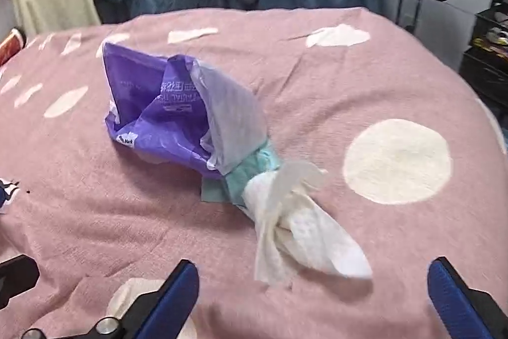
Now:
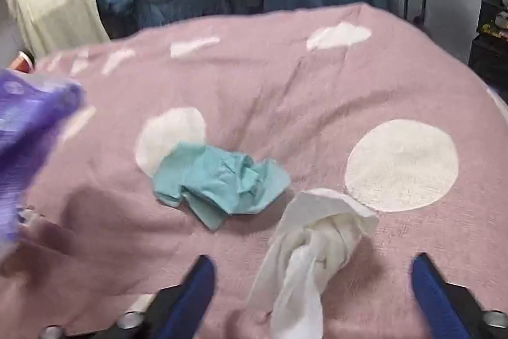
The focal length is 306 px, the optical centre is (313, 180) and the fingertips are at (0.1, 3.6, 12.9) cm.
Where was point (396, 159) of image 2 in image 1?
[393, 156]
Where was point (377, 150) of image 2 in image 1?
[374, 146]
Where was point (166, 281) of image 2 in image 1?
[153, 266]
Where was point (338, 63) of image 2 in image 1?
[338, 62]
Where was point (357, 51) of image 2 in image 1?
[356, 53]
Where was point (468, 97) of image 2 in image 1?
[461, 103]
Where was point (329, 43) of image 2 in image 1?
[329, 43]
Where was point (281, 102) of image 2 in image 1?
[280, 94]
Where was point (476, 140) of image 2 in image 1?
[467, 144]
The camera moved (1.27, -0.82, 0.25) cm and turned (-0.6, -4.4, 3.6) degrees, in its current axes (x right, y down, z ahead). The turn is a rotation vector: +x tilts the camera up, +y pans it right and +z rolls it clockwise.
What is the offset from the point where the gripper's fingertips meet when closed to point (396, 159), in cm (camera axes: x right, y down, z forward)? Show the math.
Same point in image 1: (393, 156)
Lens distortion: small
Without the rotation = (393, 156) rotated by (0.6, 4.4, -3.6) degrees = (417, 146)
Shift in x = 417 - 396 = 21 px
Pixels from centre = 417 - 313 = 104 px
Depth = (focal length * move right - pixels from centre * move ahead) / shift = (306 * 1.27 - 104 * 0.25) / 21 = (388.62 - 26) / 21 = 362.62 / 21 = 17.3 cm
Right of the camera = (x - centre x) * depth / focal length = (396 - 313) * 17.3 / 306 = 4.7 cm
Down from the camera = (y - centre y) * depth / focal length = (159 - 180) * 17.3 / 306 = -1.2 cm
Offset = (right, down, depth) - fingertips = (4.7, -1.2, 17.3) - (0.1, 3.6, 12.9) = (4.6, -4.8, 4.4) cm
Between the fingers? no
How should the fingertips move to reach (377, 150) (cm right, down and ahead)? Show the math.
Same point in image 1: (374, 146)
Lens distortion: small
Without the rotation = (374, 146) rotated by (0.6, 4.4, -3.6) degrees = (397, 138)
Shift in x = 397 - 377 = 20 px
Pixels from centre = 397 - 313 = 84 px
Depth = (focal length * move right - pixels from centre * move ahead) / shift = (306 * 1.27 - 84 * 0.25) / 20 = (388.62 - 21) / 20 = 367.62 / 20 = 18.4 cm
Right of the camera = (x - centre x) * depth / focal length = (377 - 313) * 18.4 / 306 = 3.8 cm
Down from the camera = (y - centre y) * depth / focal length = (150 - 180) * 18.4 / 306 = -1.8 cm
Offset = (right, down, depth) - fingertips = (3.8, -1.8, 18.4) - (0.1, 3.6, 12.9) = (3.7, -5.4, 5.5) cm
Between the fingers? no
